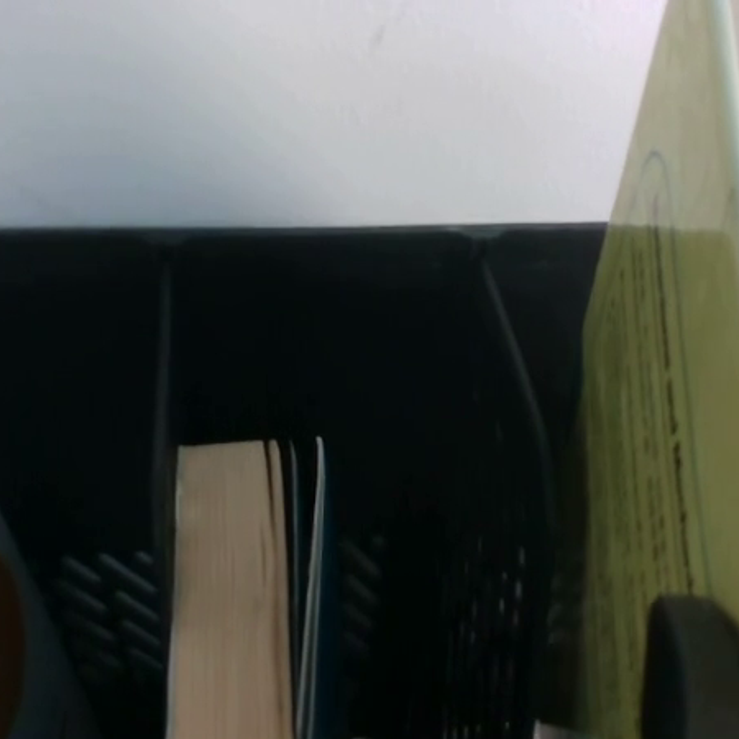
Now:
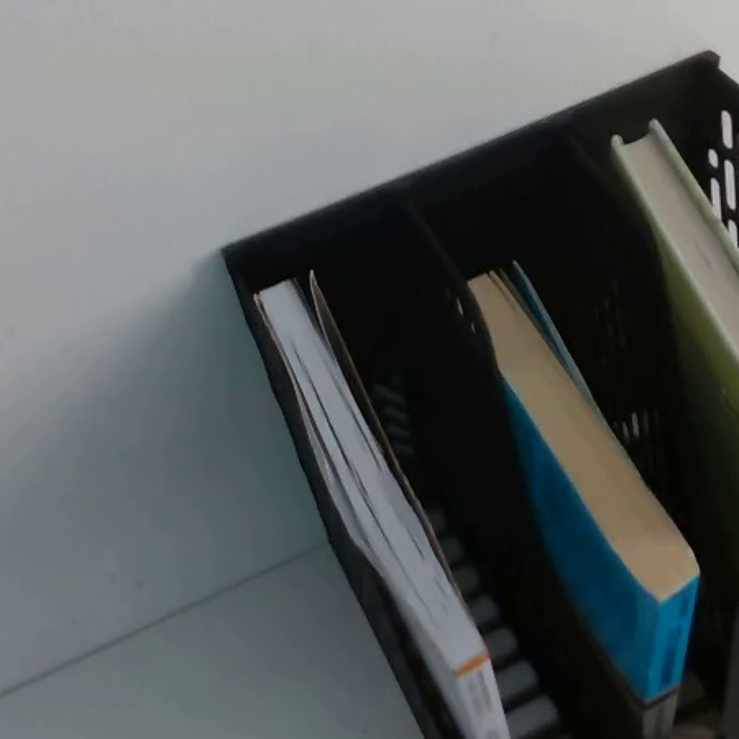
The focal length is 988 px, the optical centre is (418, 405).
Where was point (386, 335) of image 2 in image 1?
[115, 489]
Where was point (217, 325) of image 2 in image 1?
out of view
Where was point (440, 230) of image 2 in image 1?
[229, 349]
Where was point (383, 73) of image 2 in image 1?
[172, 25]
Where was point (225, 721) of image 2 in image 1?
out of view
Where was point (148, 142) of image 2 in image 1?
out of view
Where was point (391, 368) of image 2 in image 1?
[125, 543]
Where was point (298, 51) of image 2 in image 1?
out of view
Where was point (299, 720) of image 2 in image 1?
out of view
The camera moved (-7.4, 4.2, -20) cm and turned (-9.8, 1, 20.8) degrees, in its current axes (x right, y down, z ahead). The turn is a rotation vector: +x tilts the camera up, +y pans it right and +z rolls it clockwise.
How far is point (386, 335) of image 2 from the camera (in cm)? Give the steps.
In image 1: (115, 489)
Lens distortion: small
With the camera's turn undone = (115, 489) rotated by (9.8, -1, -20.8) degrees = (118, 428)
Parallax in x = 118 - 386 = -268 px
Pixels from centre = 118 - 418 = -300 px
Depth = (focal length * move right - pixels from centre * move ahead) / parallax = (988 * (-7.4) - (-300) * (-20)) / (-268) = (-7311.2 - 6000) / (-268) = -13311.2 / (-268) = 49.7 cm
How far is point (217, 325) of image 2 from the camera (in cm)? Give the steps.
In image 1: out of view, so can't triangulate
Depth by eye: about 46.8 cm
